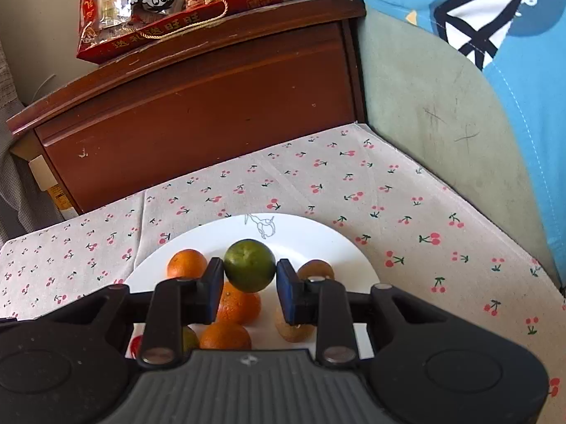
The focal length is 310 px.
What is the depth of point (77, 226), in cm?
36.1
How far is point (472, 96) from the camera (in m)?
0.169
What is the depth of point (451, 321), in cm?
6.0
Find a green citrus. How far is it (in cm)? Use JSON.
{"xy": [249, 265], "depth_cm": 13.6}
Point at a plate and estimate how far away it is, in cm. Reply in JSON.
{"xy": [335, 241], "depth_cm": 21.7}
